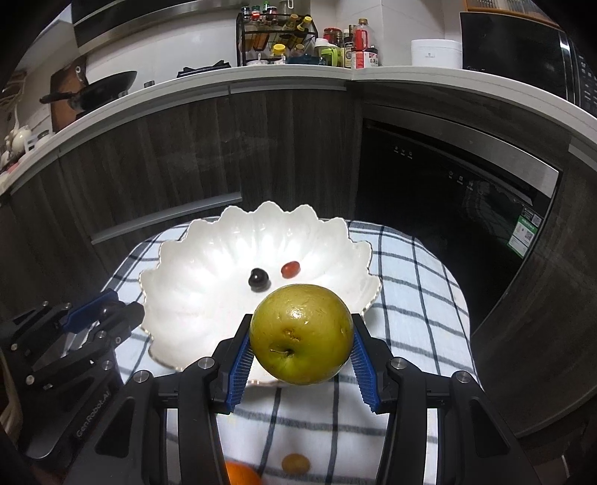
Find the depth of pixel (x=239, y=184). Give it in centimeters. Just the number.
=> 67.9
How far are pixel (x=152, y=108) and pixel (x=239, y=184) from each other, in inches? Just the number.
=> 14.7
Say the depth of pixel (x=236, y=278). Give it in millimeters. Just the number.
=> 323
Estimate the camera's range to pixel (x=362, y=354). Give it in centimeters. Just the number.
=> 8.2
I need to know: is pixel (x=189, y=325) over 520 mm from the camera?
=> no
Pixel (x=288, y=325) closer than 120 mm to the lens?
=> yes
